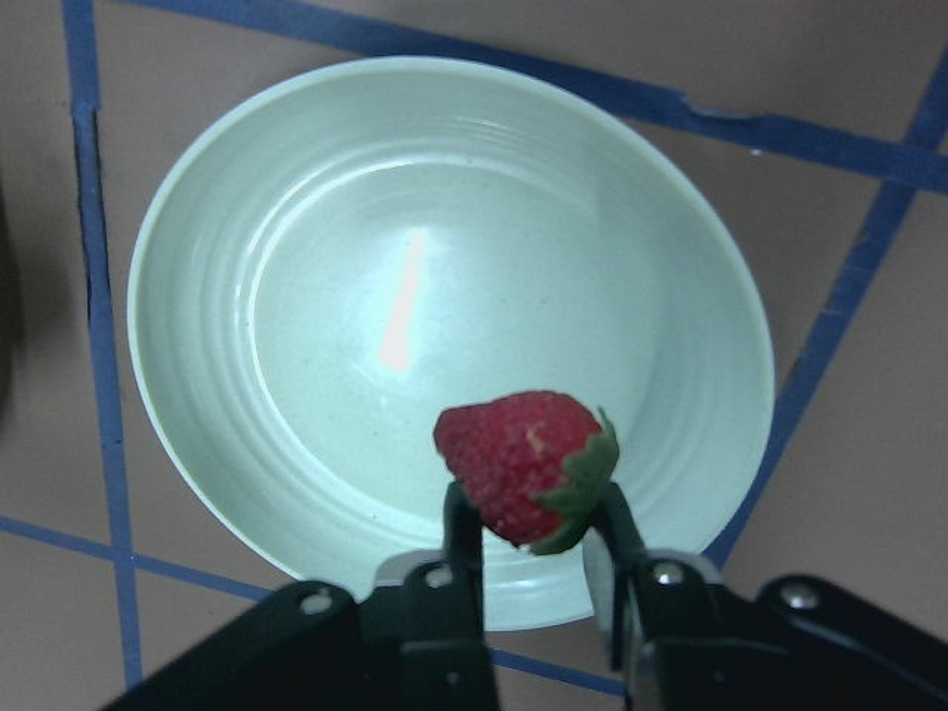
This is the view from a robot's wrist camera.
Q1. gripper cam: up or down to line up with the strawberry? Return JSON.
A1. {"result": "up"}

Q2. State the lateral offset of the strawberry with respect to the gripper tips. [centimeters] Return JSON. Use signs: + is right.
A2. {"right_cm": -0.2}

